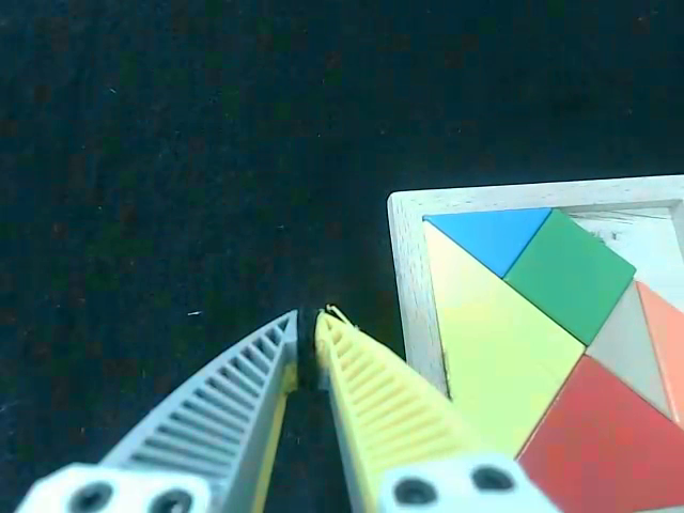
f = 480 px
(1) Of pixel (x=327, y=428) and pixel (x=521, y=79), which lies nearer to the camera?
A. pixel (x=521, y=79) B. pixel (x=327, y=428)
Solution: B
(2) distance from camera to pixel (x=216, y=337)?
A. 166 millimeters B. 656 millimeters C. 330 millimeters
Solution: A
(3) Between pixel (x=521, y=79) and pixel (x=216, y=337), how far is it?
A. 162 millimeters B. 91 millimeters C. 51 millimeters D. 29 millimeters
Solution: A
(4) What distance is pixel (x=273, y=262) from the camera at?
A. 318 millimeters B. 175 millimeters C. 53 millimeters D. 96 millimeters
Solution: B
